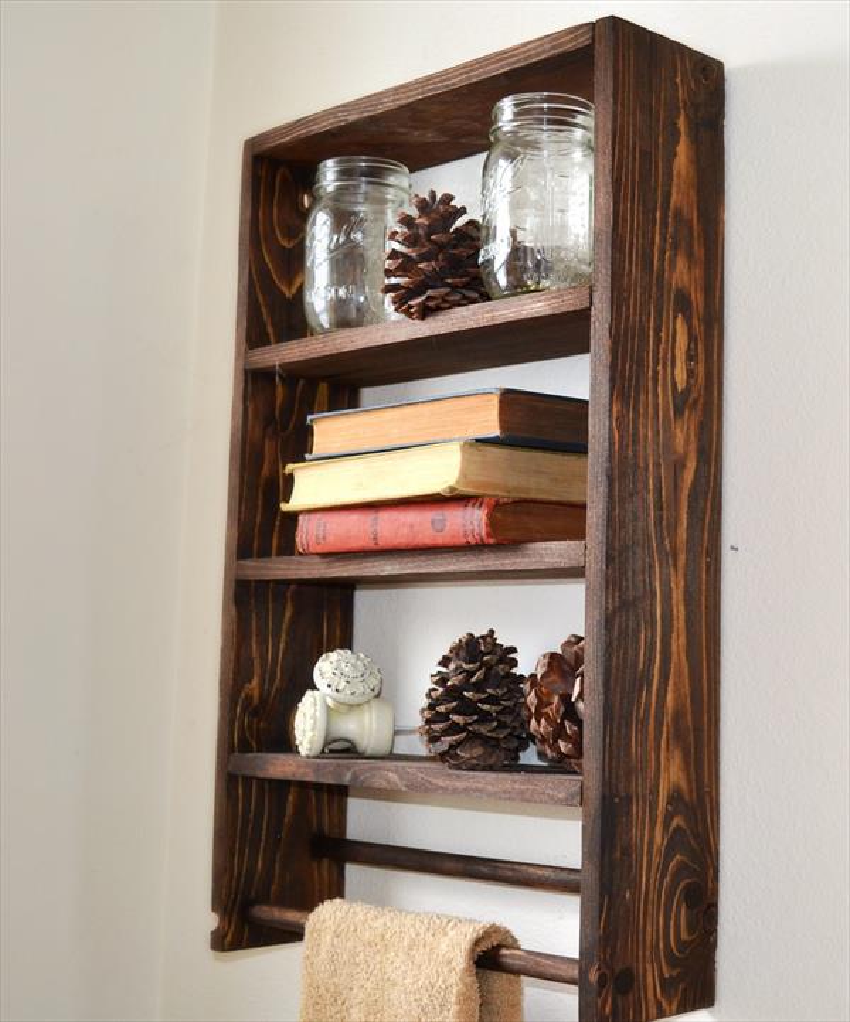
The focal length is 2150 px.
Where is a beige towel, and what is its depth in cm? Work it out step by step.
Location: (403, 967)
Opposite edges: (306, 956), (522, 984)
Size in the image = √((522 - 306)² + (984 - 956)²) = 218 px
True size ≈ 13.8 cm
Distance = focal length · true size / size in the image = 2150 · 13.8 / 218 = 136.1 cm
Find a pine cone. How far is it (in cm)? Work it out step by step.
Location: (476, 705)
Opposite edges: (472, 769), (479, 636)
Size in the image = √((479 - 472)² + (769 - 636)²) = 133 px
True size ≈ 8.4 cm
Distance = focal length · true size / size in the image = 2150 · 8.4 / 133 = 135.8 cm
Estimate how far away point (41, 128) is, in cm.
162.6
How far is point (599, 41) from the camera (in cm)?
130.1
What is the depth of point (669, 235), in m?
1.32
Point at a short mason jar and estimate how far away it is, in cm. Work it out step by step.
Location: (539, 194)
Opposite edges: (530, 290), (547, 92)
Size in the image = √((547 - 530)² + (290 - 92)²) = 199 px
True size ≈ 12.6 cm
Distance = focal length · true size / size in the image = 2150 · 12.6 / 199 = 136.1 cm
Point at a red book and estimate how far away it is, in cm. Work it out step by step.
Location: (435, 525)
Opposite edges: (296, 534), (582, 517)
Size in the image = √((582 - 296)² + (534 - 517)²) = 287 px
True size ≈ 18.2 cm
Distance = focal length · true size / size in the image = 2150 · 18.2 / 287 = 136.3 cm
